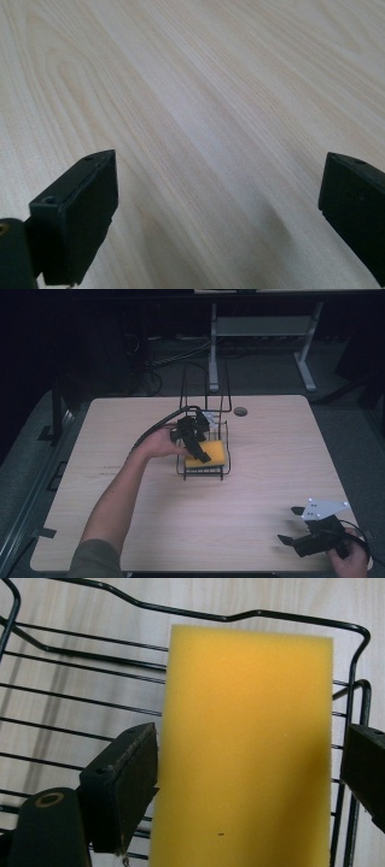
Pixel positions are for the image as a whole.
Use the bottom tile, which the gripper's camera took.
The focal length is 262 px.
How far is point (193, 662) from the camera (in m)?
0.113
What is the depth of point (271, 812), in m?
0.106
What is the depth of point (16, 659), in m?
0.169
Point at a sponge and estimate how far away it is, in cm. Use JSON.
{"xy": [245, 747], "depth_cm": 10.9}
